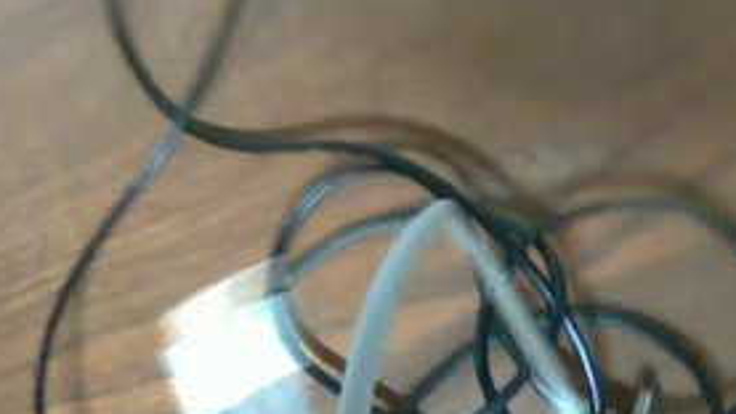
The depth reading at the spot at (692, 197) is 310mm.
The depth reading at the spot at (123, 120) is 376mm.
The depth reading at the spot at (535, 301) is 315mm.
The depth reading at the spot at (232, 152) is 359mm.
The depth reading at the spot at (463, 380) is 315mm.
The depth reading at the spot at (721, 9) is 323mm.
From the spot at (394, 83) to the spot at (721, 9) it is 122mm.
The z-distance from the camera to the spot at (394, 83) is 348mm.
